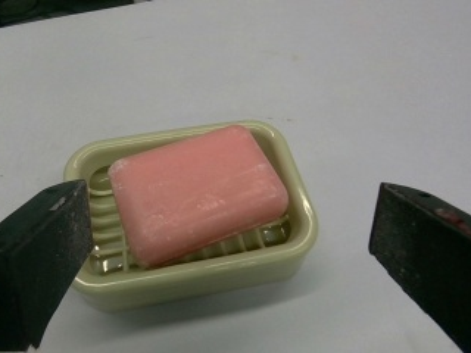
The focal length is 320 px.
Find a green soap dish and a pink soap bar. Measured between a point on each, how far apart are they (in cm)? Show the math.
Green soap dish: at (253, 259), depth ≈ 14.3 cm
Pink soap bar: at (199, 190), depth ≈ 14.6 cm
Offset across the image ≈ 3.9 cm
Depth offset = 14.6 − 14.3 = 0.3 cm
Straight-line distance = √(offset across the image² + depth offset²) = √(3.9² + 0.3²) = 3.9 cm
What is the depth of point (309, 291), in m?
0.166
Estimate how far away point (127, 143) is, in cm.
17.7
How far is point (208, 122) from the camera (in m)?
0.226
